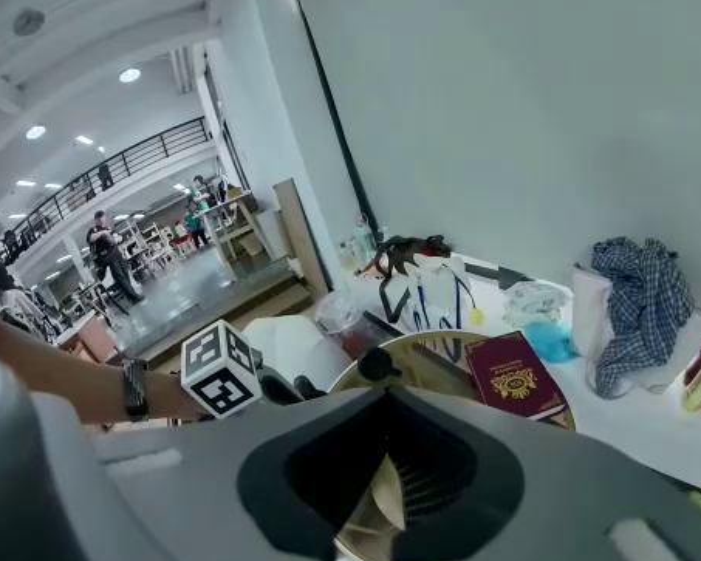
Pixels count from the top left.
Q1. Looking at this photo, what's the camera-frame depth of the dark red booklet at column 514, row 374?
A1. 417mm

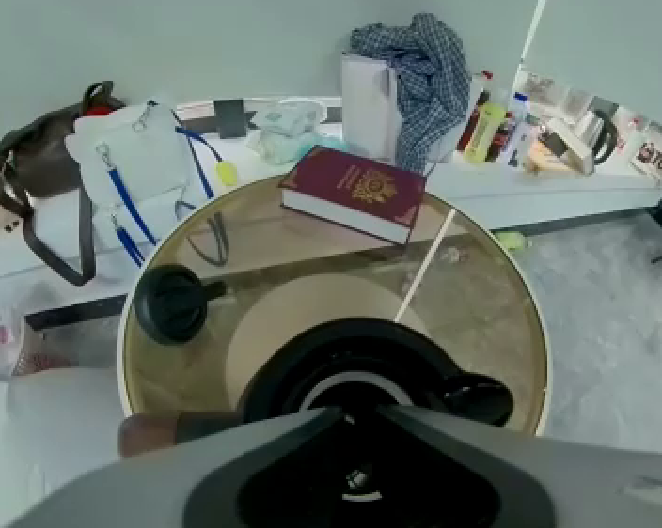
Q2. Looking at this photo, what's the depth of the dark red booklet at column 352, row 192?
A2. 458mm

